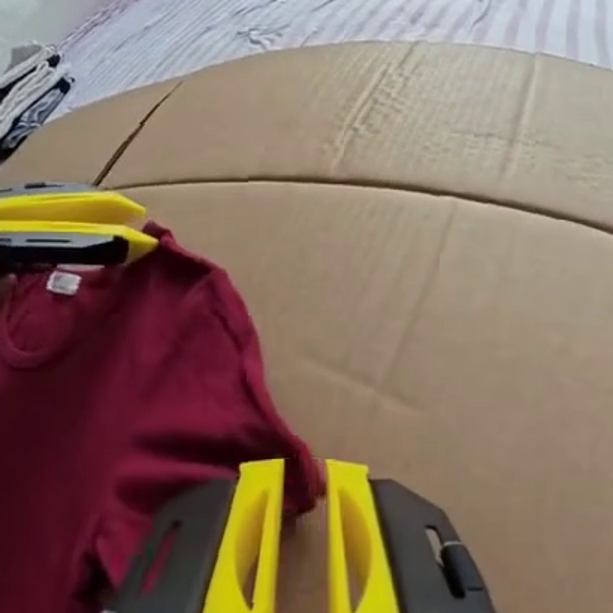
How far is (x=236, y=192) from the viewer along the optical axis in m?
0.35

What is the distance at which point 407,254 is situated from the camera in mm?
256

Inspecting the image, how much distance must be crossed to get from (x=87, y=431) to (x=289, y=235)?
19.2cm

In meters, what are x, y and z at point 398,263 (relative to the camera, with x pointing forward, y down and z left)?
(0.254, -0.027, -0.054)

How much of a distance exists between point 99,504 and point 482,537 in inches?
8.54

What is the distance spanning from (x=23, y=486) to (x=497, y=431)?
1.061ft

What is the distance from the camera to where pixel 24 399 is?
303 millimetres

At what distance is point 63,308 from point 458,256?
0.32 meters

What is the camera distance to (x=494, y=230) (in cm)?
24.8

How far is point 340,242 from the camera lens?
27.9cm

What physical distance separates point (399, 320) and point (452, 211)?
87 millimetres

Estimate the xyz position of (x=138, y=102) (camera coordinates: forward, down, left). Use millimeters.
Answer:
(560, -303, 223)

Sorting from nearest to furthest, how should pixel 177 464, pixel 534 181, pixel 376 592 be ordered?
pixel 376 592, pixel 177 464, pixel 534 181

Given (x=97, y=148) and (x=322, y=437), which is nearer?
(x=322, y=437)

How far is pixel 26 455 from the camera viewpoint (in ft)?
0.88

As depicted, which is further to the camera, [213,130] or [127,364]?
[213,130]

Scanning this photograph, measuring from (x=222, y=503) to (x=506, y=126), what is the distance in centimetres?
32.6

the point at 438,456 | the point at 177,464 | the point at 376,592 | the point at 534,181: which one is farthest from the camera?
the point at 534,181

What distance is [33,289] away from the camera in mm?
387

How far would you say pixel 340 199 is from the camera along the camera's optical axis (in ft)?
0.99

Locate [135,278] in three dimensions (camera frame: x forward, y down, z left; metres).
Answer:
(0.316, -0.027, 0.129)

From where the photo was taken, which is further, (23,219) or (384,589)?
(23,219)

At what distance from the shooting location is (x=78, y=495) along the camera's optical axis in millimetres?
230
